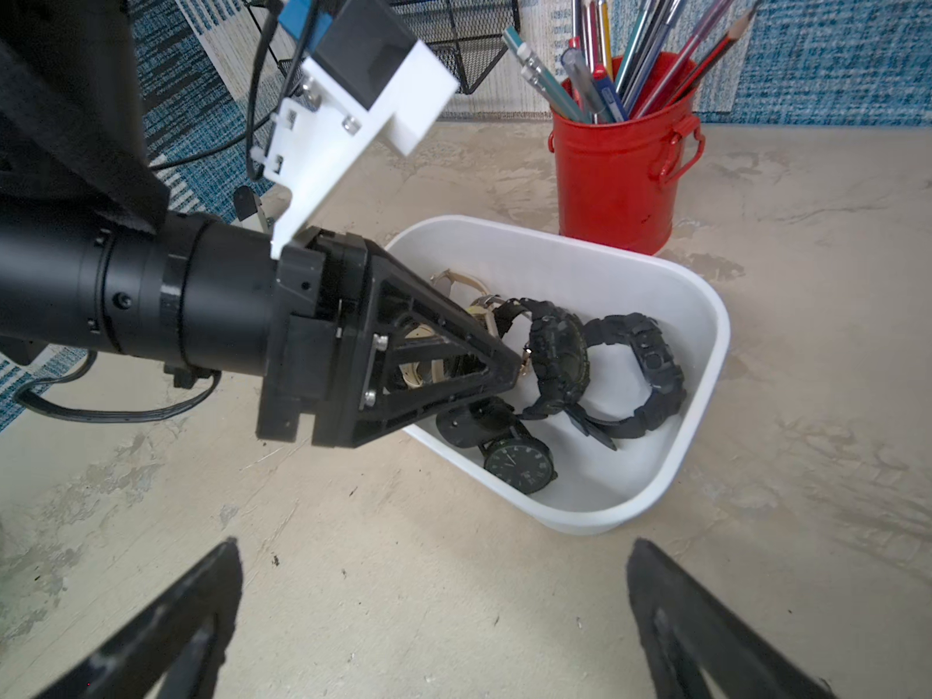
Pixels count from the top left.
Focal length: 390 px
Prompt: Based on the image, should the gripper go right or left to steer clear of the red pen cup at column 617, row 176?
Response: left

Prompt: On screen, must the red pen cup at column 617, row 176 move down or up to reach the dark round-dial watch at column 517, row 462?
Response: down

Prompt: Keeping the gripper fixed, does the dark round-dial watch at column 517, row 462 need to slide rightward to come in line with it?
Response: nope

